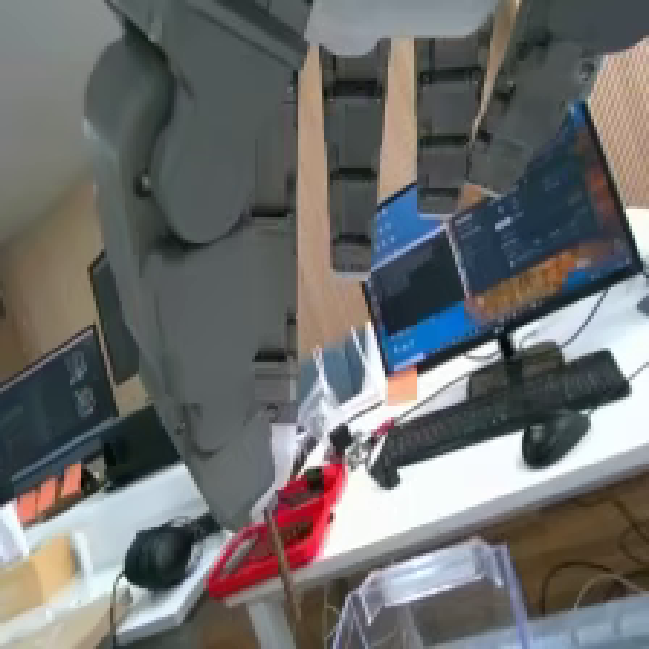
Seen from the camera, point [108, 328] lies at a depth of 1.353 m.
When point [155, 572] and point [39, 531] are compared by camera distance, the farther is point [39, 531].
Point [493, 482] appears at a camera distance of 0.555 m.
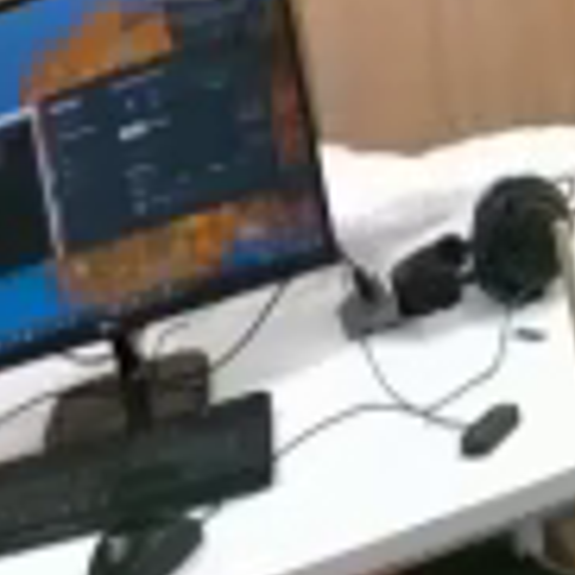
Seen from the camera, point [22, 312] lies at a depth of 0.989 m.
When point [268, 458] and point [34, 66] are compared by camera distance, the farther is point [34, 66].
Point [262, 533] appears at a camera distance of 0.729 m.
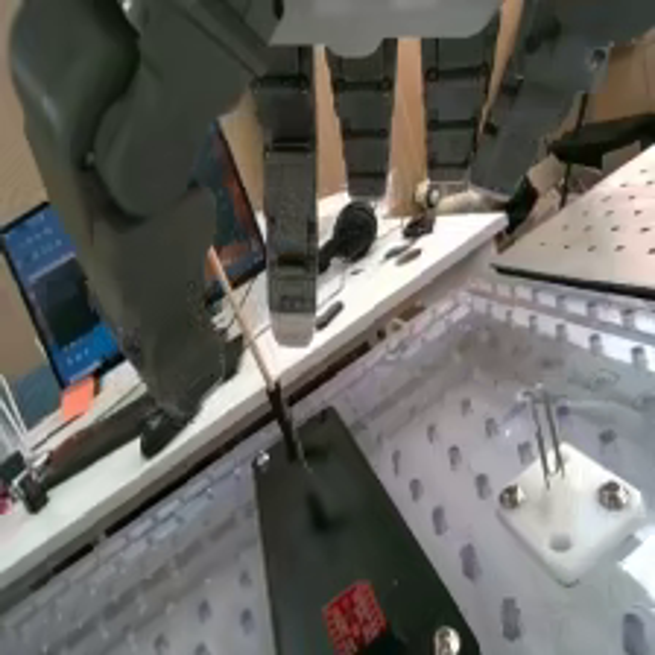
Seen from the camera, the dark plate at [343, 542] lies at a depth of 0.192 m.
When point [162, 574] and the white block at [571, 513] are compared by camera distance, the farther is point [162, 574].
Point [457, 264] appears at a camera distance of 0.702 m.
